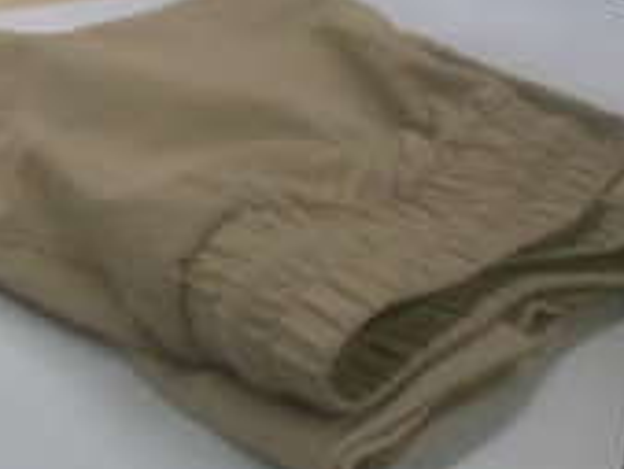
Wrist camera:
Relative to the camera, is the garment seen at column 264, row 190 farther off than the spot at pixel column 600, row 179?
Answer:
no
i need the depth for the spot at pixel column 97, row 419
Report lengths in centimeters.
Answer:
19.4 cm
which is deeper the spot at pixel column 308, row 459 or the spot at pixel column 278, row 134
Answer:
the spot at pixel column 278, row 134
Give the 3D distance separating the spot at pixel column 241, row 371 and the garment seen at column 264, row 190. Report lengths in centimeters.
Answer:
5.6 cm
